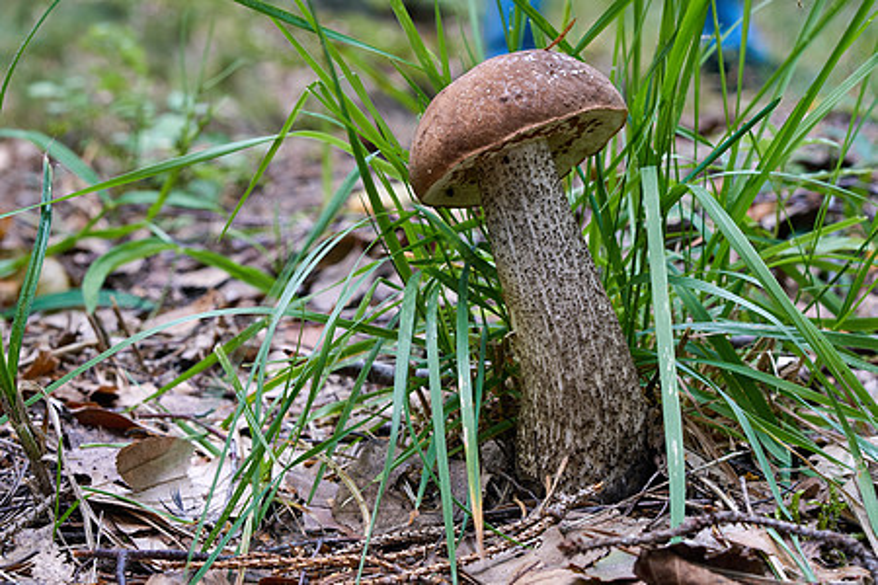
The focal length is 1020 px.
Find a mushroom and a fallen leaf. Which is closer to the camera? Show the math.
Mushroom: at (543, 256), depth ≈ 31.7 cm
Fallen leaf: at (155, 463), depth ≈ 35.7 cm
Comparison: 31.7 < 35.7
Answer: mushroom
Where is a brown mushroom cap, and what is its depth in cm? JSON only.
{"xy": [510, 121], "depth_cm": 29.3}
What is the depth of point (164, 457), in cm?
35.9
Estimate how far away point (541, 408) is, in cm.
32.2
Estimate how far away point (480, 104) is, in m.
0.295
